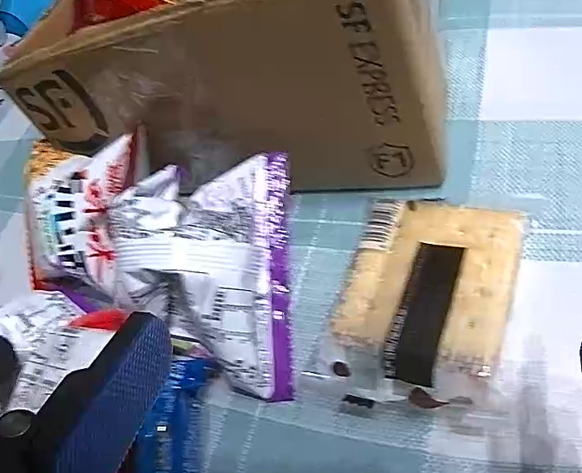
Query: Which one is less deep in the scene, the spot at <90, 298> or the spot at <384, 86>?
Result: Should be the spot at <384, 86>.
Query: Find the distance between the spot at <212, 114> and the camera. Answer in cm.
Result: It's roughly 19.7cm from the lens.
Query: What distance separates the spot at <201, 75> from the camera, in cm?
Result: I'd say 17.9cm.
